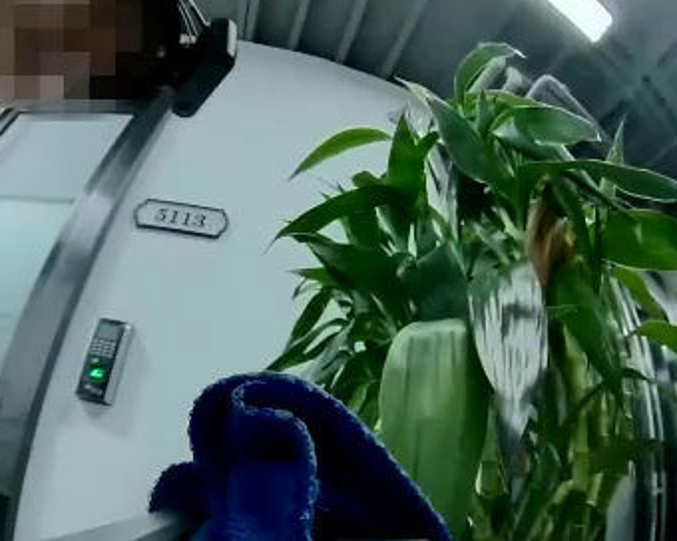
<question>Could you check which is nearer to the camera, the point at [401, 299] or the point at [82, 279]? Reply in plain English.</question>
<answer>It's the point at [401, 299].</answer>
<question>How far back from the point at [4, 249] is the point at [335, 86] along the optical axis? Reply in plain English.</question>
<answer>About 968 mm further away.</answer>
<question>How far back from the lens is the point at [482, 255]? Reply in plain English.</question>
<answer>The depth is 362 mm.</answer>
<question>Depth reading at the point at [466, 215]? Reply in plain English.</question>
<answer>Somewhere near 373 mm.</answer>
<question>What's the distance between the point at [482, 255] and the point at [218, 130]? Reply in plain English.</question>
<answer>My estimate is 1013 mm.</answer>
<question>In the actual world, the point at [82, 279] is how far from the point at [4, 249]? Reply in plain English.</question>
<answer>Just about 371 mm.</answer>
